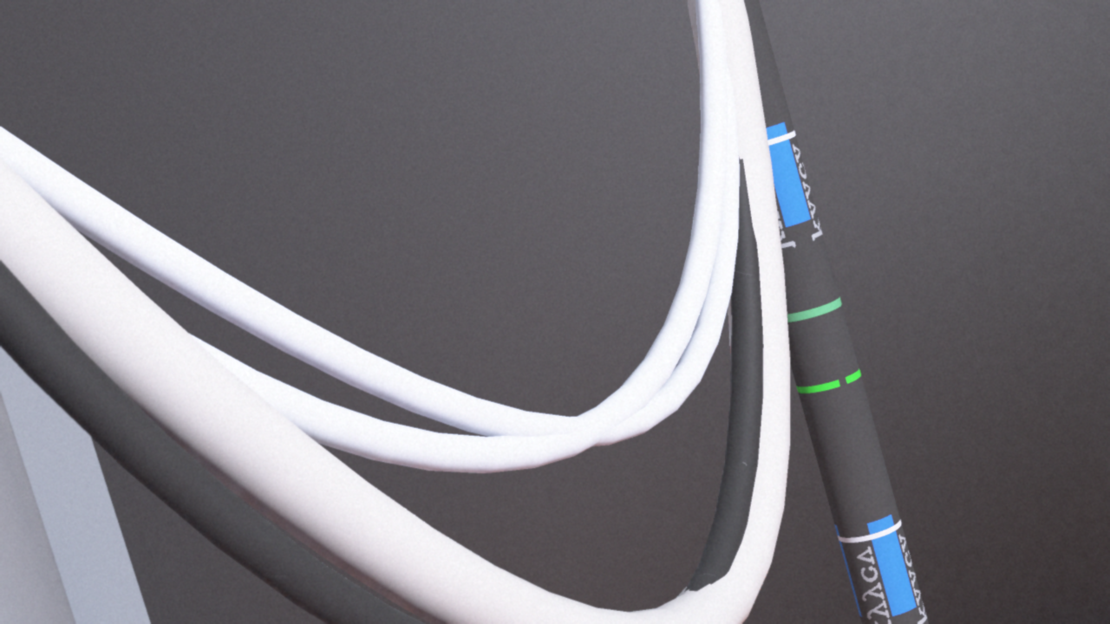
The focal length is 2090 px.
Q: Does the surface at (x=469, y=569) or the surface at (x=1000, y=544) sit farther from the camera?
A: the surface at (x=1000, y=544)
Q: Does the surface at (x=721, y=84) or the surface at (x=19, y=516) sit farther from the camera?
A: the surface at (x=721, y=84)
Q: Does the surface at (x=186, y=343) or the surface at (x=742, y=577) sit farther from the camera?
A: the surface at (x=742, y=577)
Q: distance camera the surface at (x=1102, y=388)
A: about 94.7 centimeters
Q: How far is the surface at (x=19, y=516) from the surface at (x=469, y=569)?
A: about 10.7 centimeters
